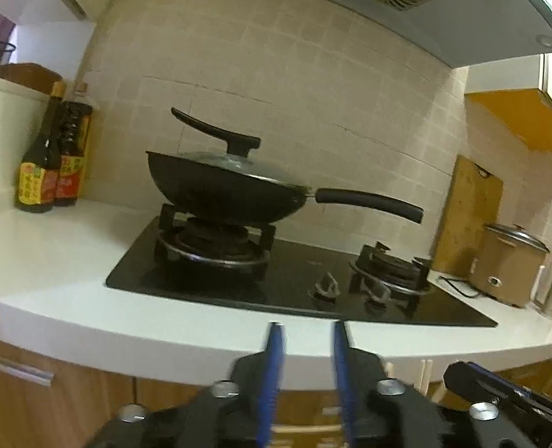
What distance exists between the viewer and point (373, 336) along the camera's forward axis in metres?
0.368

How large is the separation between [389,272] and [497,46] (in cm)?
78.3

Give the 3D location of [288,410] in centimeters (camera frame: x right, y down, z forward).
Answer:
(1.1, 22.8, 32.5)

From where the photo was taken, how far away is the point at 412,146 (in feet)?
3.080

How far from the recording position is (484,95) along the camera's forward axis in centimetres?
86.7

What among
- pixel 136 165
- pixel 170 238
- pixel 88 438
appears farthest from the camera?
pixel 136 165

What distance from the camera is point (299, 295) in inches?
17.59

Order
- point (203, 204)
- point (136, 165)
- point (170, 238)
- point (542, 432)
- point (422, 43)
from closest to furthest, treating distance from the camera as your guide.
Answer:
1. point (542, 432)
2. point (203, 204)
3. point (170, 238)
4. point (136, 165)
5. point (422, 43)

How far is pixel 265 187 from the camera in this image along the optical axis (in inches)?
17.68

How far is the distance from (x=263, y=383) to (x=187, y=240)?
0.485 metres

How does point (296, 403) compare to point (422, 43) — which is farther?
point (422, 43)

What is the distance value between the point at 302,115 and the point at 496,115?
83.9 cm

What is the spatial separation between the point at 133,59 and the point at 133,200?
40.1cm

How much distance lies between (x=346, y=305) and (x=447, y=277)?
27.89 inches

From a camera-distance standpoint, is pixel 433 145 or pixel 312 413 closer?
pixel 312 413

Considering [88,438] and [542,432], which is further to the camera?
[88,438]

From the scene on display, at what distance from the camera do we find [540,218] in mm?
983

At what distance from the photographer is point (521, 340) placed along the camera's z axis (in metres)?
0.455

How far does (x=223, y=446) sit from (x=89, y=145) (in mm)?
880

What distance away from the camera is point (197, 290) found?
1.243 feet

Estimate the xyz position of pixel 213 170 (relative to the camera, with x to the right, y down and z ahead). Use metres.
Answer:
(-0.089, -0.076, 0.422)

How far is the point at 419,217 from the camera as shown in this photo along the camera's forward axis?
0.431 metres

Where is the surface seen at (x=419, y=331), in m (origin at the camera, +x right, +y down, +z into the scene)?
(0.223, 0.166, 0.418)
